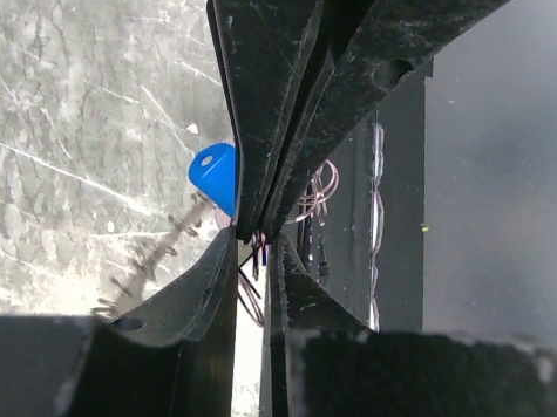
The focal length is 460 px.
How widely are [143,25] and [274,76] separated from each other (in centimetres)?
33.9

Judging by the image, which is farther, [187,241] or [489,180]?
[489,180]

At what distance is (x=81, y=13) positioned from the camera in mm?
370

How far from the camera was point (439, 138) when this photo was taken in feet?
1.492

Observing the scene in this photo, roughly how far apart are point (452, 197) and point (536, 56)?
19.0 centimetres

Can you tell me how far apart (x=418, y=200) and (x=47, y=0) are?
372mm

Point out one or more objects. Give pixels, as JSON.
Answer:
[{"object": "blue key", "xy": [214, 176]}]

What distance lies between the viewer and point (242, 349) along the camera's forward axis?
40.3 cm

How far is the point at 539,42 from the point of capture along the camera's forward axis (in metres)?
0.491

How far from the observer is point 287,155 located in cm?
11.3

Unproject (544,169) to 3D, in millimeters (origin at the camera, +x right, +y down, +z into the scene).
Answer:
(286, -42, 490)

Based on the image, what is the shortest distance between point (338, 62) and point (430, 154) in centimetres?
39.2

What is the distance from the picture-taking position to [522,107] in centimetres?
48.3

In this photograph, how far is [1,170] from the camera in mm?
354

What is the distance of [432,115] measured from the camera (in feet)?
1.486

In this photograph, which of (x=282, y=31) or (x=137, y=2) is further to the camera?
(x=137, y=2)

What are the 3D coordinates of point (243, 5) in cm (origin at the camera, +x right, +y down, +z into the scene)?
(-0.6, -3.4, 7.5)

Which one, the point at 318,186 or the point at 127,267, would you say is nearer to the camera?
the point at 127,267
